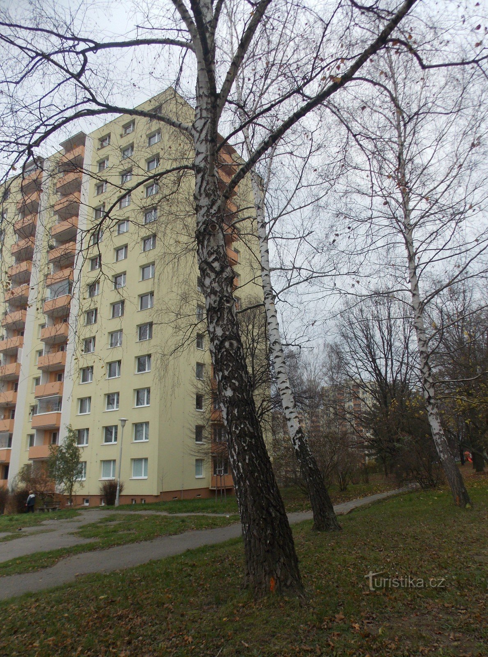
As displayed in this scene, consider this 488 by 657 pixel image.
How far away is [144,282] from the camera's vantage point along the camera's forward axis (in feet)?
83.2

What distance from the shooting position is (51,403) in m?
29.5

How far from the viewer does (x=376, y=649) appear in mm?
3145

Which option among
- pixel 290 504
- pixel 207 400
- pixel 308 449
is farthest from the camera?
pixel 207 400

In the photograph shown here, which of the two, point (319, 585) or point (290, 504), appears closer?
point (319, 585)

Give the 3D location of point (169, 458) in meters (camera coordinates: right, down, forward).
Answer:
(-4.14, 7.22, 22.78)

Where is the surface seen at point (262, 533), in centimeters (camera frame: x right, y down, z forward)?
(19, 203, 408)

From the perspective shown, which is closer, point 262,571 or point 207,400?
point 262,571

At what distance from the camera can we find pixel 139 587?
195 inches

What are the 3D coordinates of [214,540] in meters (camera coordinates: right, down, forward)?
(-0.64, 4.55, 8.85)

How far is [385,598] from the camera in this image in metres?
4.12

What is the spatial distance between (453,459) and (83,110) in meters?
11.4

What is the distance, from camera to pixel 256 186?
9.52 m

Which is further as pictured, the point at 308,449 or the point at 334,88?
the point at 308,449

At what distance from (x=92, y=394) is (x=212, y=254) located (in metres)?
23.7

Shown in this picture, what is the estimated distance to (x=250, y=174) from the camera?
31.1 feet

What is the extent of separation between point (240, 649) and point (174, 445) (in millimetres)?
20691

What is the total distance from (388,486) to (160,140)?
19652 millimetres

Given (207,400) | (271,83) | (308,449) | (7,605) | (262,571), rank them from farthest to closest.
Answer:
(207,400) > (308,449) > (271,83) > (7,605) > (262,571)

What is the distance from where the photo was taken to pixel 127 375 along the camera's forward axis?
24.6 m

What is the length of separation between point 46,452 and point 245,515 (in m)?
27.9

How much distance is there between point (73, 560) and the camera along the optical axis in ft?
24.3

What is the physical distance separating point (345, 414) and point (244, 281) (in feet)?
43.7
